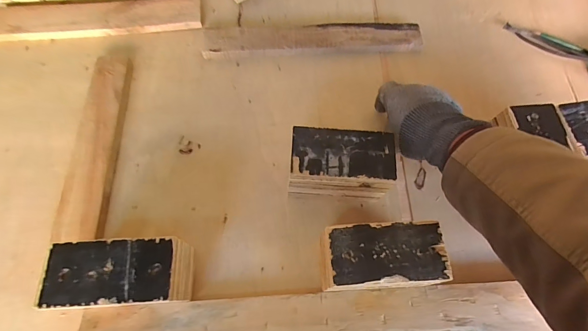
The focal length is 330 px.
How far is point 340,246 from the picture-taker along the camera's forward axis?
12.59 inches

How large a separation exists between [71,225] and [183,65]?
0.895ft

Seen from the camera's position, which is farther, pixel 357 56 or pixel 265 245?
pixel 357 56

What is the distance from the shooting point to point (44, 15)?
1.712 ft

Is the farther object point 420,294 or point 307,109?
point 307,109

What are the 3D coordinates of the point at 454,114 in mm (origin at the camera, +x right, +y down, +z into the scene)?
(181, -58, 365)

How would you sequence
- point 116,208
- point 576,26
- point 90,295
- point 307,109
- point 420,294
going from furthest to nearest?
1. point 576,26
2. point 307,109
3. point 116,208
4. point 420,294
5. point 90,295

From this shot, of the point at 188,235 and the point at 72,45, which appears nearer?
the point at 188,235

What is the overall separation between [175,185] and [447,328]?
0.368 m

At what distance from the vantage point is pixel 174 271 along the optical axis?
0.311 metres

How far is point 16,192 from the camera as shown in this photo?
42.6cm

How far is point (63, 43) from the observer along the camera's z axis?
1.705 ft

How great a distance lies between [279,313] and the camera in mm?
357

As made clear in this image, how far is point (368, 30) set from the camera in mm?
520

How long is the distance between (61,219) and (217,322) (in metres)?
0.226

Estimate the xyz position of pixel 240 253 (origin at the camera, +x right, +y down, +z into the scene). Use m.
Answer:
(-0.066, 0.107, 0.397)

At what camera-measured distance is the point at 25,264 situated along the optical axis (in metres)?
0.386

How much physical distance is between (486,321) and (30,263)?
21.01 inches

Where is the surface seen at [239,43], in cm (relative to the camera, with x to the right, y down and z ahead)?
(-8.5, -18.9, 50.5)

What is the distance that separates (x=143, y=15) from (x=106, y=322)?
17.71 inches

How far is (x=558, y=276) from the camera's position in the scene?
240mm

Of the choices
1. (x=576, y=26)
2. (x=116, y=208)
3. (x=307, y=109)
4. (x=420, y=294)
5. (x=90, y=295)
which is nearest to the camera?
(x=90, y=295)

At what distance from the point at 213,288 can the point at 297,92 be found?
294 mm
